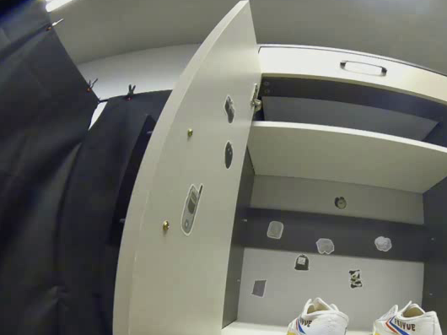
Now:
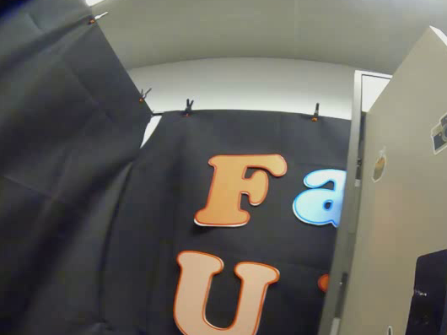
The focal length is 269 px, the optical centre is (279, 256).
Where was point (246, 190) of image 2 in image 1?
hidden
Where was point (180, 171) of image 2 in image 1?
[122, 148]
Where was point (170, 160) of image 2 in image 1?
[114, 139]
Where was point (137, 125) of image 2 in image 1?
[85, 111]
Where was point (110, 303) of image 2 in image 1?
[65, 266]
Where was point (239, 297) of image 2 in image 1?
hidden
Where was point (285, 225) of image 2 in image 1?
hidden
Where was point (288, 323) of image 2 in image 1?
hidden
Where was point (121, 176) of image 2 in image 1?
[71, 157]
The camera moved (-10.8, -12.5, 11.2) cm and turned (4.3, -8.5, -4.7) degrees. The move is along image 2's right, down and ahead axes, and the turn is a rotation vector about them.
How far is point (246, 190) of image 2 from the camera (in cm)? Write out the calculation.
In image 1: hidden, so can't triangulate
Depth by eye ≈ 85.4 cm
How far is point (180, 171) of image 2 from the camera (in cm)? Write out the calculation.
In image 1: (122, 148)
Lens distortion: too large to triangulate
Depth by eye ≈ 90.9 cm
